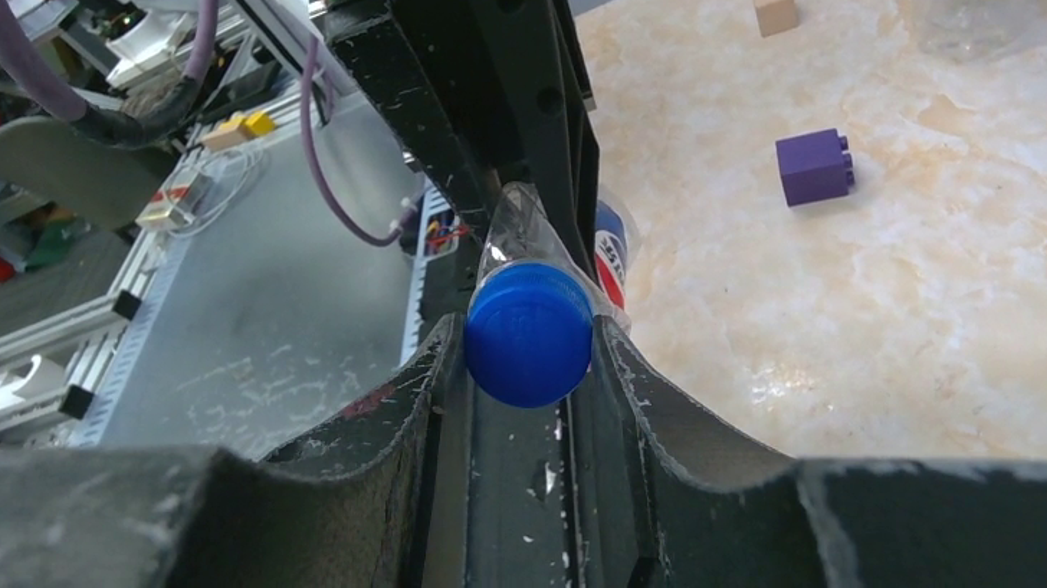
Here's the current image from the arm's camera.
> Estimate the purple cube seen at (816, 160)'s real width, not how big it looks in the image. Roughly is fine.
About 0.04 metres, judging by the image.
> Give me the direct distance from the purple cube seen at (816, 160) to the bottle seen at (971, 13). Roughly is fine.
Approximately 0.14 metres.
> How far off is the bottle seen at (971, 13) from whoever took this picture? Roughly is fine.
The depth is 0.40 metres.
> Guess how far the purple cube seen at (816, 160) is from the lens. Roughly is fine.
The camera is 0.39 metres from the purple cube seen at (816, 160).
